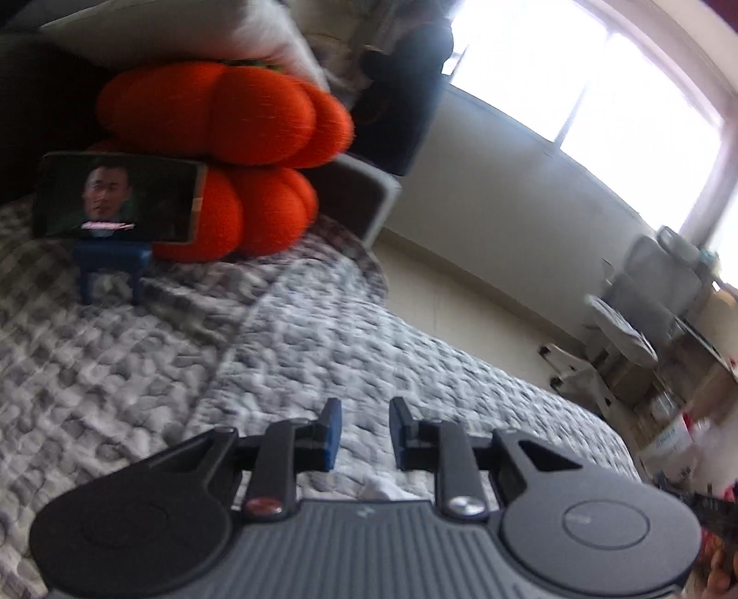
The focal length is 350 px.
The surface at 546,404 has a depth from the camera of 0.44 m.
The distance from the surface at 261,542 to the surface at 537,325 is 2.46 m.
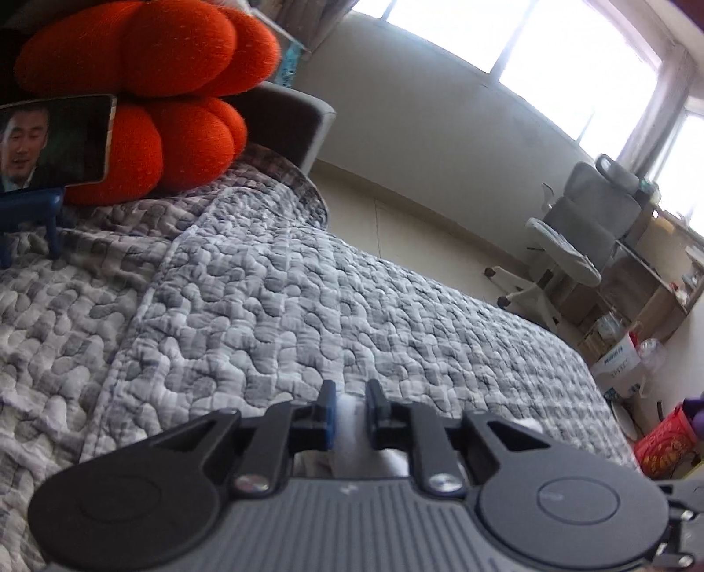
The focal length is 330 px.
The surface at 534,154 has a depth from the camera of 1.80 m.
The distance from the surface at 317,70 to the surface at 576,301 is 2.35 m.
